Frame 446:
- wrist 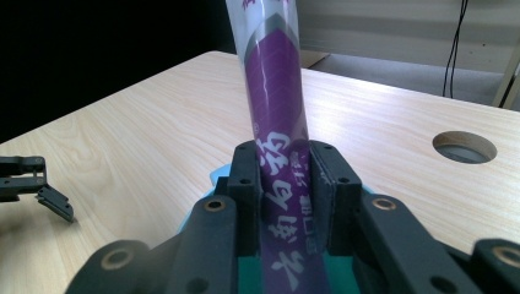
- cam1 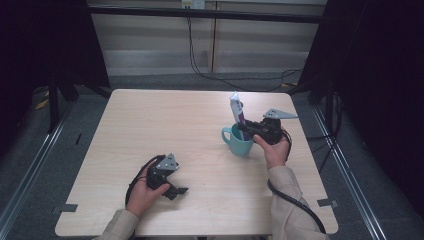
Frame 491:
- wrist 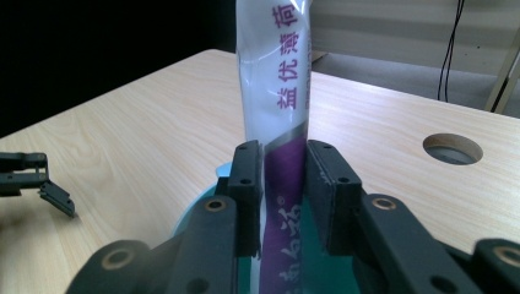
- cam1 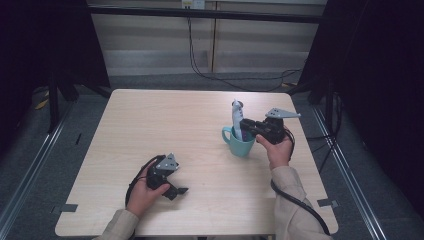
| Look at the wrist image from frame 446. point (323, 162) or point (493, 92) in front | point (323, 162) |
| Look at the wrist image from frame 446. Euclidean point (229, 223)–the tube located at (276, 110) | 4.0 centimetres |
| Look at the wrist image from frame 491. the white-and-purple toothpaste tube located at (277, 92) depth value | 8.6 centimetres |
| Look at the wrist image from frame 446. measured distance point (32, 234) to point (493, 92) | 181.9 centimetres |
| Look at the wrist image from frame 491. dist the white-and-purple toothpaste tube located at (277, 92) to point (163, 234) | 20.4 centimetres |
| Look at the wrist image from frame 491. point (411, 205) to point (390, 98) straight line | 18.3 centimetres |
